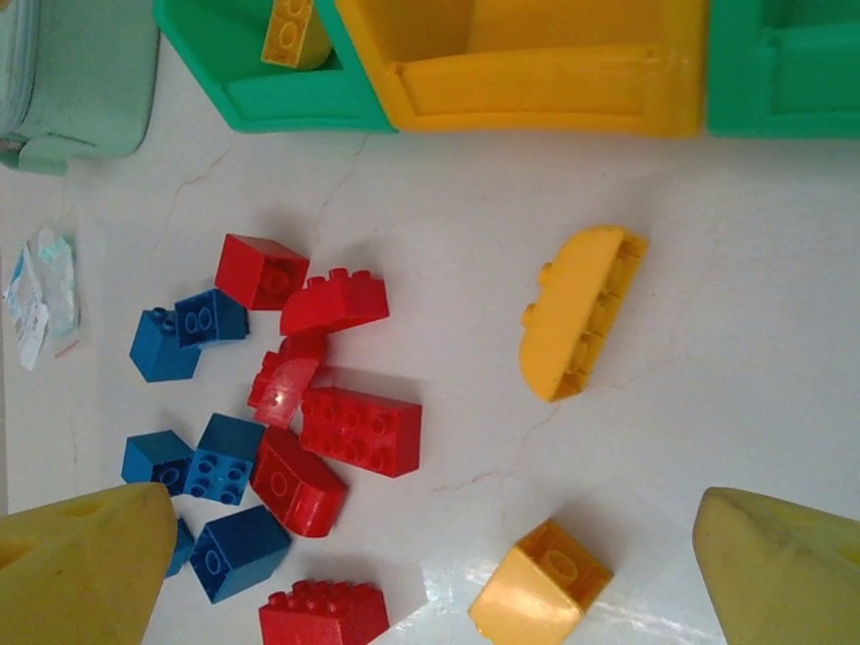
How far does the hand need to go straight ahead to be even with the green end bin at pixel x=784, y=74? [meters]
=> 0.076 m
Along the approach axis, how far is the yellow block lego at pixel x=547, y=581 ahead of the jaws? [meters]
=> 0.054 m
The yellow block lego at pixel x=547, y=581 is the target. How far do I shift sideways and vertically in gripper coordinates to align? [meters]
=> Right: 0.040 m; down: 0.089 m
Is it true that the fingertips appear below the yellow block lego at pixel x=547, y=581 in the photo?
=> No
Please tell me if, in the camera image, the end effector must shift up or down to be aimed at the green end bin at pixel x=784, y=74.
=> Up
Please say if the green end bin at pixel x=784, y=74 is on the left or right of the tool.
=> Right
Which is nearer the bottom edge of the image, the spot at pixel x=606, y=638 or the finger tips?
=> The spot at pixel x=606, y=638
